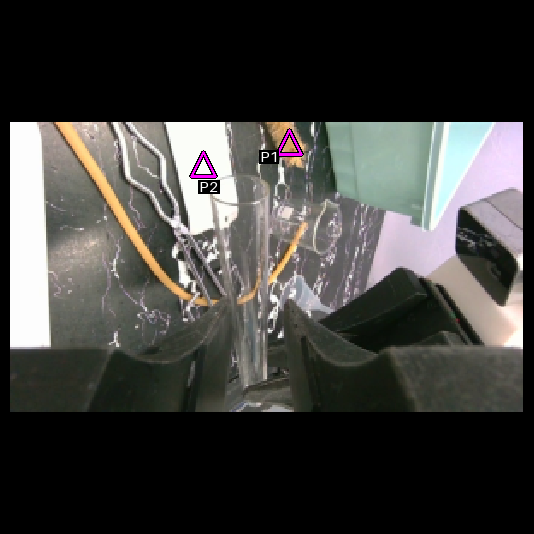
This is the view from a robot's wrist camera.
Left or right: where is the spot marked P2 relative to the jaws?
left
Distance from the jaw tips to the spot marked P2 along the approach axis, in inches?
5.3
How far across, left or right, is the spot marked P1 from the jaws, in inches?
right: 1.2
